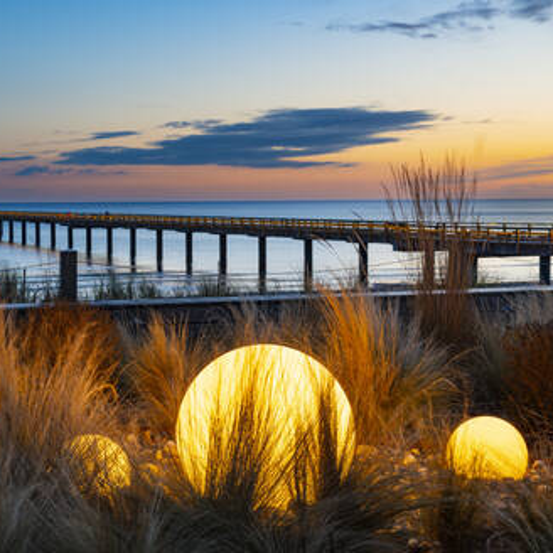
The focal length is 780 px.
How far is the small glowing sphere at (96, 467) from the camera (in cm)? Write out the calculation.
Edge pixels: (85, 433), (121, 489)
Physical size ~ 28.6 cm
Size in the image = sqrt((121 - 85)**2 + (489 - 433)**2) = 67 px
Depth = focal length * physical size / size in the image = 780 * 28.6 / 67 = 333.0 cm
